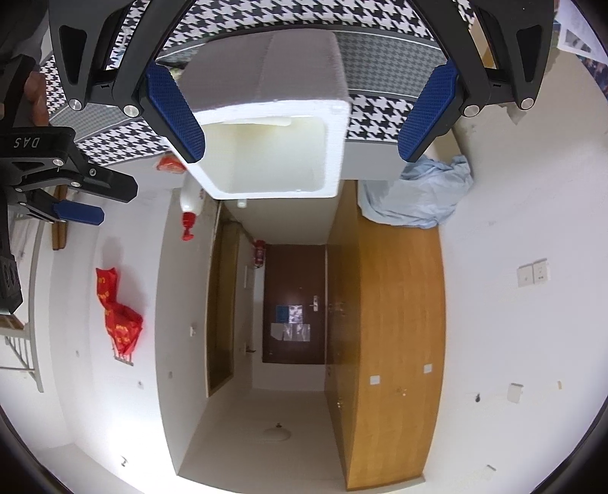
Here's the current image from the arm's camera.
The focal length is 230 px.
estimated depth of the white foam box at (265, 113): 0.17 metres.
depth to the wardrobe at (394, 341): 1.22 metres.
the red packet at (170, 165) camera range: 0.47 metres.
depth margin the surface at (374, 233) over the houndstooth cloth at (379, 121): 1.06 metres.
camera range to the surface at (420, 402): 1.06 metres.
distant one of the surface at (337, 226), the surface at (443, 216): The surface at (337, 226).
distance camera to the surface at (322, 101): 0.16 metres.
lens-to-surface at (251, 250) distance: 3.68 metres.
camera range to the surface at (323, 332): 3.57 metres.
